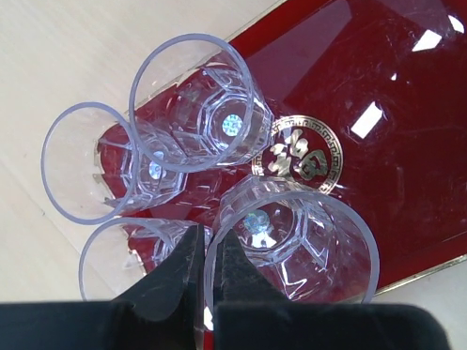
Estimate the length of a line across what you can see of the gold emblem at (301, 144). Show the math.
True size ≈ 3.7 cm
Edge pixels: (293, 178), (309, 118)
Size in pixels = √((309 - 293)² + (178 - 118)²) = 62 px
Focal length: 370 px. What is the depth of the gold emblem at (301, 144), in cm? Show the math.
Depth = focal length · true size / size in pixels = 370 · 3.7 / 62 = 22.1 cm
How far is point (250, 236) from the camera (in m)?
0.193
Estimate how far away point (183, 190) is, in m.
0.247
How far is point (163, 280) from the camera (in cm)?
9.1
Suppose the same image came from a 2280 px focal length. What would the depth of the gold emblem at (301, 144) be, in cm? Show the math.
Depth = focal length · true size / size in pixels = 2280 · 3.7 / 62 = 136.1 cm
